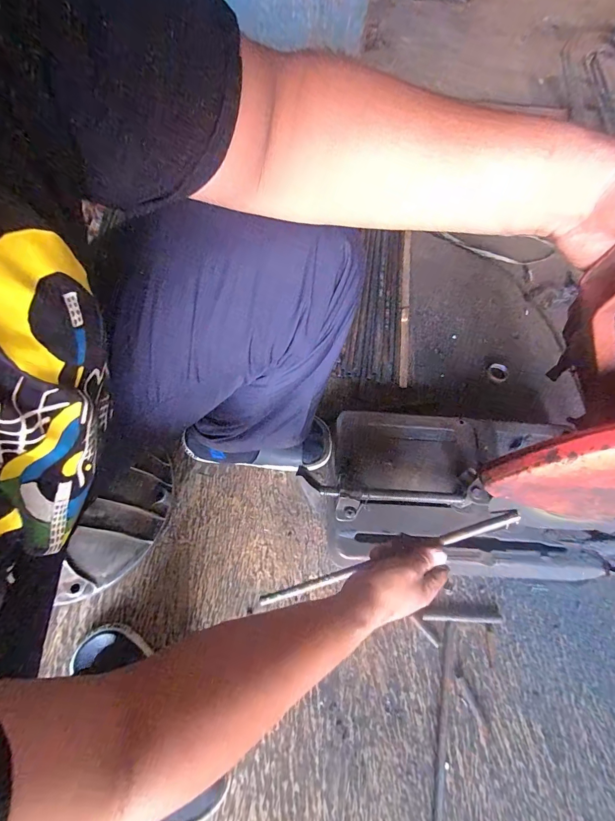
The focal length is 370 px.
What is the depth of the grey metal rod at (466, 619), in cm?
58.5
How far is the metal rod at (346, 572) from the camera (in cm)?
46.6
